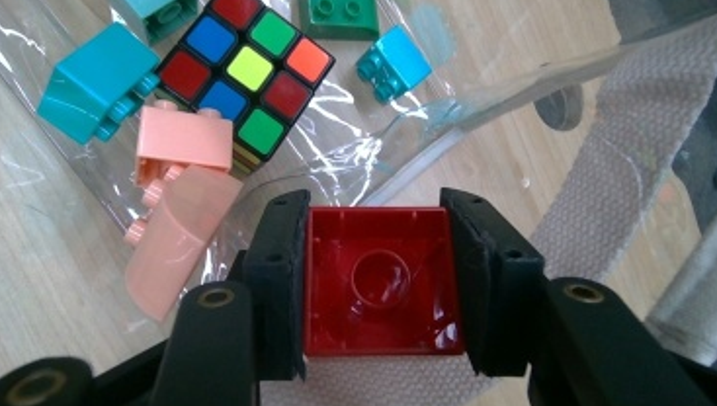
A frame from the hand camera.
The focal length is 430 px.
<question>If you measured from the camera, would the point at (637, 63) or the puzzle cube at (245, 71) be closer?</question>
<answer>point at (637, 63)</answer>
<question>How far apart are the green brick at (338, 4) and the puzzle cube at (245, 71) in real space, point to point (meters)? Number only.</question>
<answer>0.087</answer>
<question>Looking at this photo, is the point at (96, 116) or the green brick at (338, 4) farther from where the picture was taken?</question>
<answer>green brick at (338, 4)</answer>
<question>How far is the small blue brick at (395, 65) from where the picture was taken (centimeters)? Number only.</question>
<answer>22.6</answer>
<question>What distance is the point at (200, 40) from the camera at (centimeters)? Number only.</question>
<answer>16.3</answer>
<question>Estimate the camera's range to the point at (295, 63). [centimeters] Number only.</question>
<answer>17.6</answer>
